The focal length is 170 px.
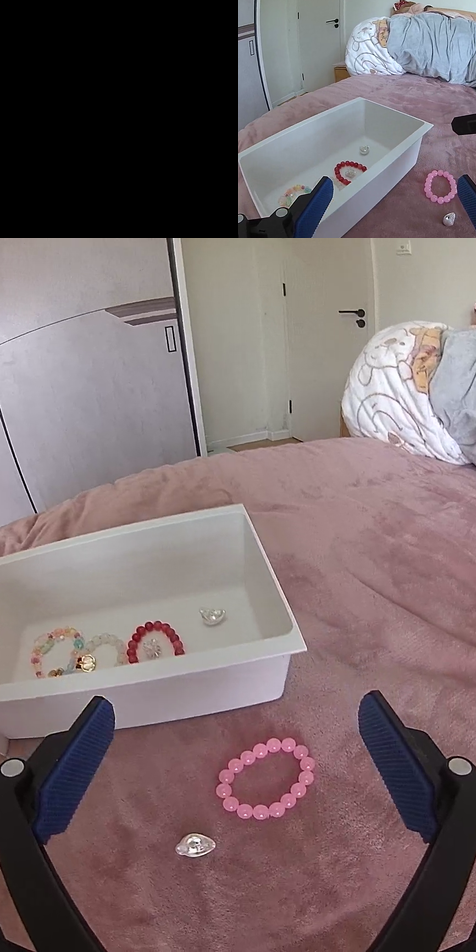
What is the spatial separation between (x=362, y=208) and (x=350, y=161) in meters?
0.15

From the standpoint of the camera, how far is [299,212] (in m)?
0.07

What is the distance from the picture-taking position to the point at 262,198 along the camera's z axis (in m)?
0.25

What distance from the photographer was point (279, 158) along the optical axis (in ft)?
0.90

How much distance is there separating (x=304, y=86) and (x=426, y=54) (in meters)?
2.16

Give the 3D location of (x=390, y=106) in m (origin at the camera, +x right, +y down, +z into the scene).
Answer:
(0.113, -0.042, 0.580)

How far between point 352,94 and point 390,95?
150 millimetres

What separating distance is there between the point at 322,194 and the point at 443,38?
0.96 metres

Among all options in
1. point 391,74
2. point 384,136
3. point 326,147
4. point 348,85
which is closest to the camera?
point 326,147

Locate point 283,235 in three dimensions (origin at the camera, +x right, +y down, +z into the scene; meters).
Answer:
(-0.036, 0.049, 0.057)

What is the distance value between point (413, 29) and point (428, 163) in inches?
31.41

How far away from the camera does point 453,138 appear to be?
388 millimetres

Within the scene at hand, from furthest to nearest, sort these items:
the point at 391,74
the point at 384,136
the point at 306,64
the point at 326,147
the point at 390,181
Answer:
the point at 306,64 → the point at 391,74 → the point at 384,136 → the point at 326,147 → the point at 390,181

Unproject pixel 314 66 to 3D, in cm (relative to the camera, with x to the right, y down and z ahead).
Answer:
(-61.9, -72.7, 228.4)

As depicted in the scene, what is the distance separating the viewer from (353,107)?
1.227 feet

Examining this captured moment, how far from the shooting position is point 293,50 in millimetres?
2277

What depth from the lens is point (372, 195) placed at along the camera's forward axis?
0.22 meters

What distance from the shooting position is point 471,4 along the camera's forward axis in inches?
37.22

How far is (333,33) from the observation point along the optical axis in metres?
1.87

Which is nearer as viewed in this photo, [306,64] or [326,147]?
[326,147]

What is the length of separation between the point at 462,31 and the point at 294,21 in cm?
224.1

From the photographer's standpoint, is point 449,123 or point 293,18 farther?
point 293,18

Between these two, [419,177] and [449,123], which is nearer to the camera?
[419,177]
